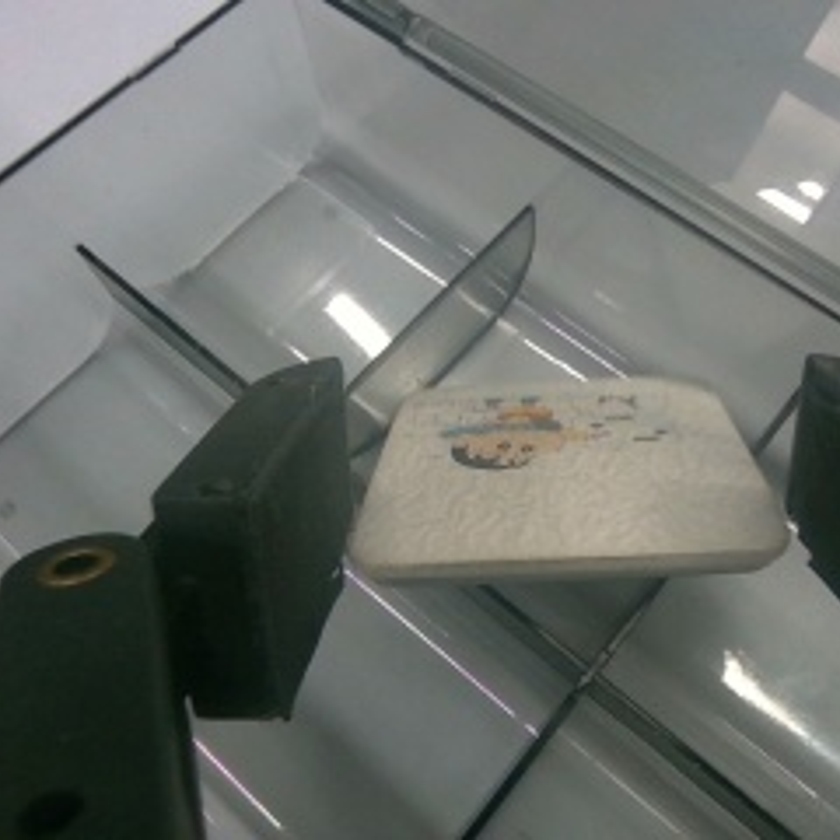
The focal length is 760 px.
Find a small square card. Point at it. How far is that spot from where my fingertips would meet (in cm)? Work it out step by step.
Where the fingertips would meet: at (577, 463), depth ≈ 11.2 cm
Small square card: at (575, 481), depth ≈ 9.7 cm
Forward = object depth - fingertip depth = 9.7 - 11.2 = -1.5 cm
Right of the fingertips ≈ -0.1 cm
Down from the fingertips ≈ 0.1 cm
Distance = √(forward² + right² + down²) = √((-1.5)² + (-0.1)² + 0.1²) = 1.5 cm
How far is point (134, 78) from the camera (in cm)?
19.0
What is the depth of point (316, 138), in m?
0.18
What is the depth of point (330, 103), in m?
0.19
